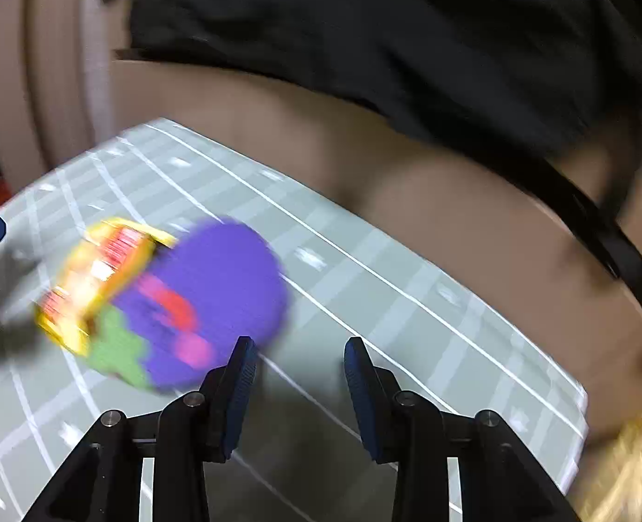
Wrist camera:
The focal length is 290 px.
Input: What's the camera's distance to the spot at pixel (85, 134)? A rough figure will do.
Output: about 459 mm
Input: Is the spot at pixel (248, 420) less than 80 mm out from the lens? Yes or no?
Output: no
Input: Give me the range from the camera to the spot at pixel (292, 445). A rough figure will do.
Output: about 119 mm
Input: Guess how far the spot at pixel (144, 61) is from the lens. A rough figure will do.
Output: about 318 mm
